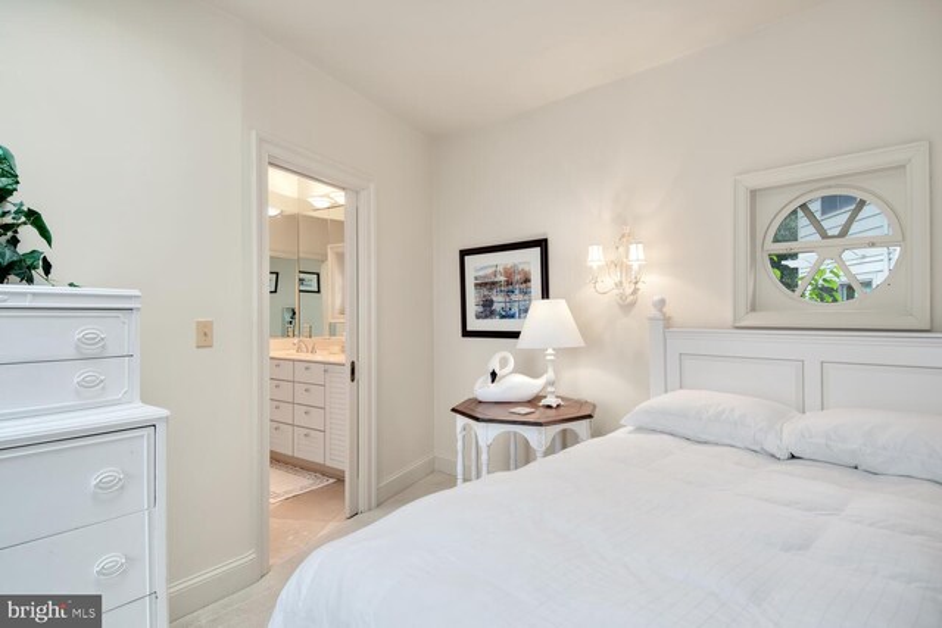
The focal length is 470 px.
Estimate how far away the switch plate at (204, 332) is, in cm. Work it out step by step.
Edges: (204, 319), (204, 348)
Physical span ≈ 12.6 cm
Apparent span = 348 - 319 = 29 px
Depth = focal length · physical span / apparent span = 470 · 12.6 / 29 = 204.2 cm
